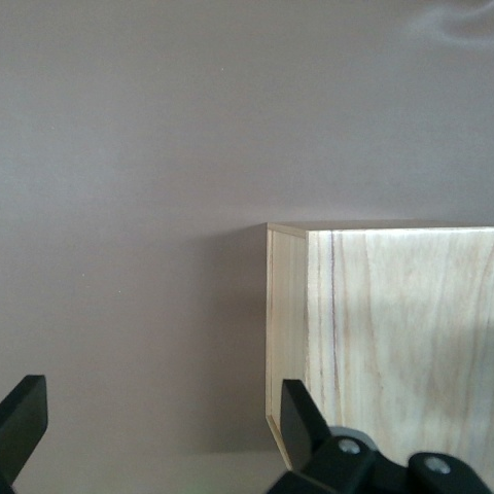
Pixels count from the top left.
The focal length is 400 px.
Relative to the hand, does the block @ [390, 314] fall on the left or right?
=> right
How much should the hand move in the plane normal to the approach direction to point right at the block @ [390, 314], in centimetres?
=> right 24.9 / down 4.0
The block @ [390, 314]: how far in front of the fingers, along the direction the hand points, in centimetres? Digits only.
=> 30.6
